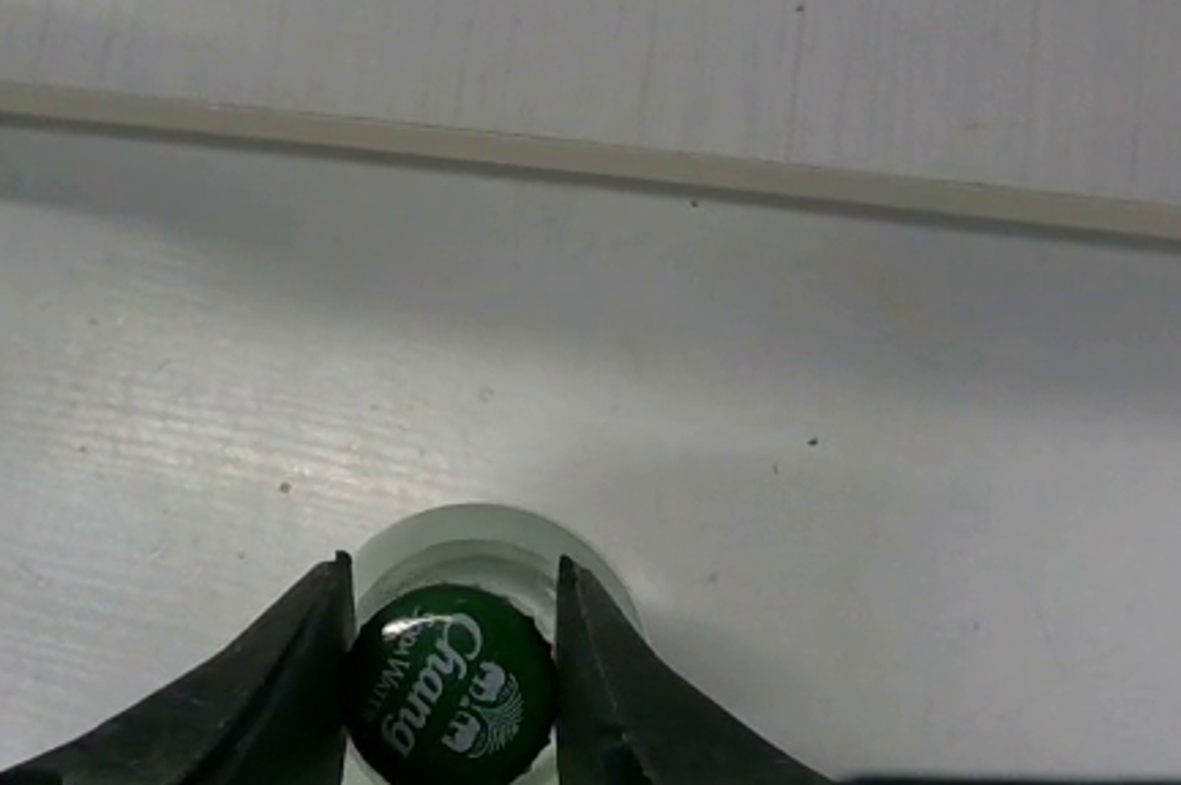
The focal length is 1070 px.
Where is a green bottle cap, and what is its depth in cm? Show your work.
Pixel: (454, 690)
Endpoints: (350, 692), (557, 692)
Apparent size = 557 − 350 = 207 px
Real size ≈ 1.9 cm
Distance = focal length × real size / apparent size = 1070 × 1.9 / 207 = 9.8 cm
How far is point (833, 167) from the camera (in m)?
0.249
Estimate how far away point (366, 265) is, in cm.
31.6
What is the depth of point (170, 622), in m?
0.302
